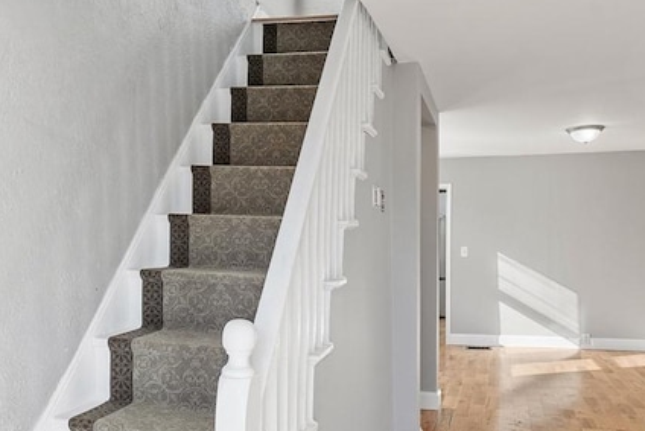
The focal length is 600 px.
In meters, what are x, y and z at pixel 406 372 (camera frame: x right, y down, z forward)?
(0.48, 0.90, 3.35)

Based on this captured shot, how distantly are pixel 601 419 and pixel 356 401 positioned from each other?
244cm

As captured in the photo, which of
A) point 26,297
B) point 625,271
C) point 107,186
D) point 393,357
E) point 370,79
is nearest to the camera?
point 26,297

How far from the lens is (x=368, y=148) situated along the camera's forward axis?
283cm

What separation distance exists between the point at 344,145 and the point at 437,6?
832 millimetres

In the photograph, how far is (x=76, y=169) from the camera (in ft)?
6.79

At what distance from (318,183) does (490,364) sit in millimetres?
4615

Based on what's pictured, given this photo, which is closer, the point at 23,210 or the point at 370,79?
the point at 23,210

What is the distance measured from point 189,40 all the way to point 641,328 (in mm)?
5900

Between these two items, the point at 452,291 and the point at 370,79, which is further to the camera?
the point at 452,291

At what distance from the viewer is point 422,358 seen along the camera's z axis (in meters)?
4.23

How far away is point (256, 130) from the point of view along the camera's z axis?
9.76 feet

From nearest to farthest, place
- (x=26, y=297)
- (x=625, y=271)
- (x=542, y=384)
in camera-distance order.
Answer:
(x=26, y=297)
(x=542, y=384)
(x=625, y=271)

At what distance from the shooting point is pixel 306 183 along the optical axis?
1.82m

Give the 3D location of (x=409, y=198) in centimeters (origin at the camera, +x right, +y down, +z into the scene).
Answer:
(50, -9, 342)

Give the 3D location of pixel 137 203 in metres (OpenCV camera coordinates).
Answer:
(-0.74, -0.05, 2.47)

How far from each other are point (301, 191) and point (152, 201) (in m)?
1.01

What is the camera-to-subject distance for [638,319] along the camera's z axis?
6501mm

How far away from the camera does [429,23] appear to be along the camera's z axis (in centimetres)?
283

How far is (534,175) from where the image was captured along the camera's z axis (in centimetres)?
692

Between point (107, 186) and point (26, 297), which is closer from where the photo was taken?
point (26, 297)

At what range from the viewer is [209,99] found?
3110mm

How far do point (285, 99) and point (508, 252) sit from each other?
15.1 ft
